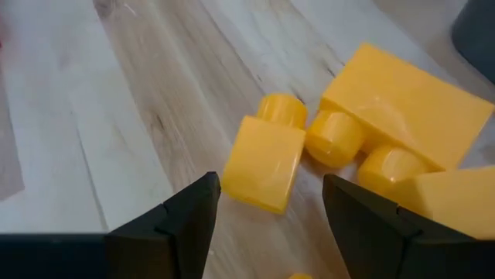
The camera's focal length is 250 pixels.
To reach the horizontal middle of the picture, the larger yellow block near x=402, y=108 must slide left.
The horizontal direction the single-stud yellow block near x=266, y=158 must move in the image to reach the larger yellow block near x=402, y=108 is right.
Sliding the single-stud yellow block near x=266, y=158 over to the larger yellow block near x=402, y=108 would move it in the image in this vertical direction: up.
